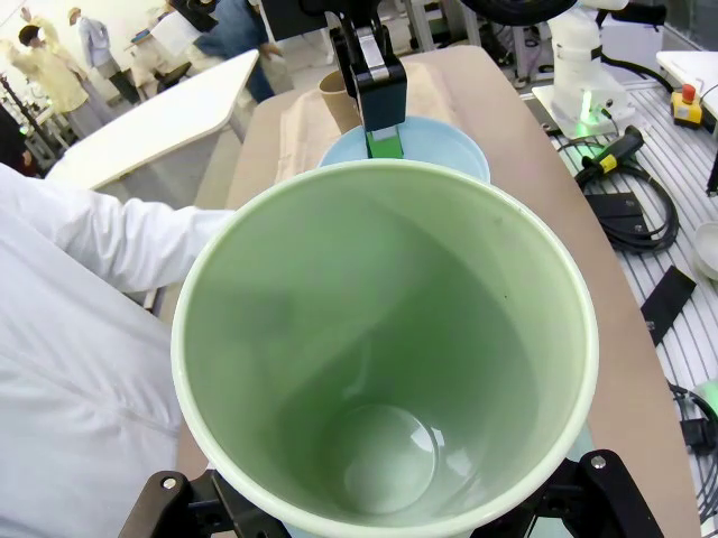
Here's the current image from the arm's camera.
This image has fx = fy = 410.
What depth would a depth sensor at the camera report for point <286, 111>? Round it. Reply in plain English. It's about 90 cm away.
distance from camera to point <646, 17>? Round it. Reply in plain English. It's 149 cm away.
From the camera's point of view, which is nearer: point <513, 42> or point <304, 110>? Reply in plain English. Point <304, 110> is nearer.
